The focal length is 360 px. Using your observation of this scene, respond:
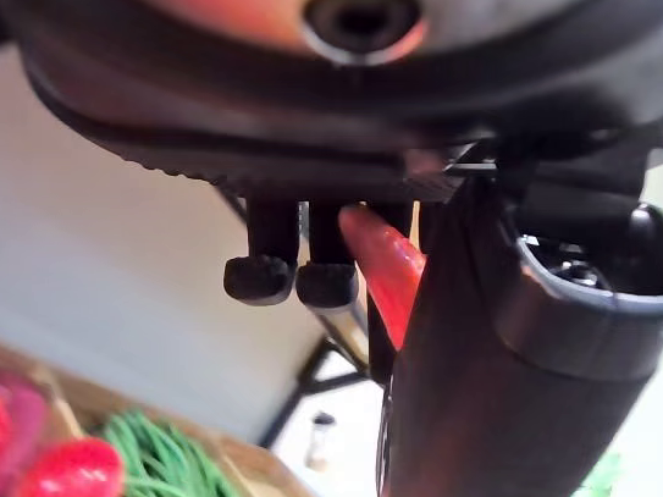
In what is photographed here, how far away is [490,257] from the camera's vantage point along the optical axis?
4.9 centimetres

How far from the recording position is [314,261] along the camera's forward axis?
14.8 centimetres

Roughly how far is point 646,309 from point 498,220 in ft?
0.067

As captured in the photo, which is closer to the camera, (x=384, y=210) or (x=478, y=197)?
(x=478, y=197)

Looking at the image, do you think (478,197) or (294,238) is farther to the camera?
(294,238)

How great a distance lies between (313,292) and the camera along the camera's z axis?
0.470 feet

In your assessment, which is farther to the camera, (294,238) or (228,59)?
(294,238)

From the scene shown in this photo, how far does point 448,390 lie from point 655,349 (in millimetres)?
28

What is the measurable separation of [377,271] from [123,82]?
2.56 inches

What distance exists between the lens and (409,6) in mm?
40

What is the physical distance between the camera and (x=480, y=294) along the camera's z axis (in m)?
0.049

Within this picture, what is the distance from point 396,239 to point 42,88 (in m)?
0.074

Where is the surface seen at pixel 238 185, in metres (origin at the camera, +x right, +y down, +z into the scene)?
(-0.019, -0.013, 0.077)

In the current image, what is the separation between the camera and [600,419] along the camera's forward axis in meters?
0.046

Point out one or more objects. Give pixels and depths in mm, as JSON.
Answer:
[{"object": "carrot", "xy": [384, 269], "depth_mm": 92}]

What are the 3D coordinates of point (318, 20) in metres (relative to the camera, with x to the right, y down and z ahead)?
(-0.001, -0.026, 0.042)

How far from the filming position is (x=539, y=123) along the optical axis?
4.7cm

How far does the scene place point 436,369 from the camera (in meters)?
0.057
